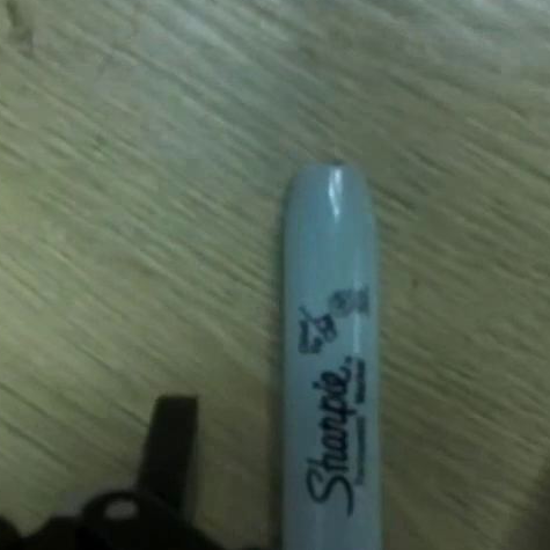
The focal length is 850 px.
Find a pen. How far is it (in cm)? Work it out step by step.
Pixel: (331, 308)
Endpoints: (283, 393), (378, 391)
Apparent size = sqrt((378 - 283)^2 + (393 - 391)^2) = 95 px
Physical size ≈ 2.0 cm
Depth = focal length * physical size / apparent size = 850 * 2.0 / 95 = 17.9 cm
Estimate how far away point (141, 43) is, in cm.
18.1
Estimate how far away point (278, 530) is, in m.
0.20
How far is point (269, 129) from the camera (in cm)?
18.3
